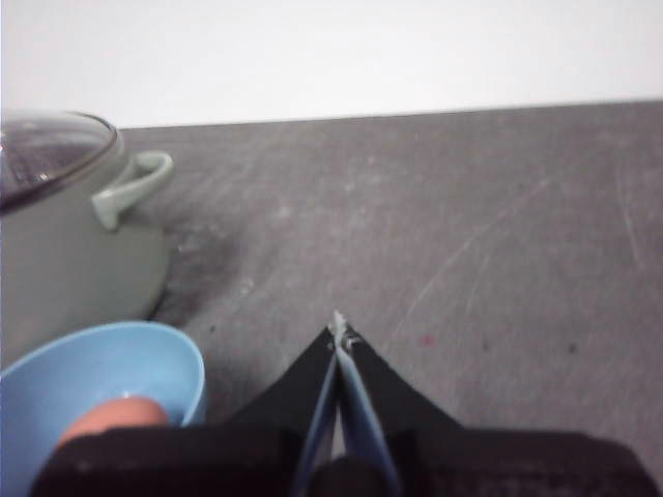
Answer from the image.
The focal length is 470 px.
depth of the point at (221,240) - 47 cm.
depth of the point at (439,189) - 51 cm.
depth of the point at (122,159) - 32 cm.
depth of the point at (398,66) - 73 cm.
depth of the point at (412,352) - 31 cm.
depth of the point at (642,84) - 68 cm.
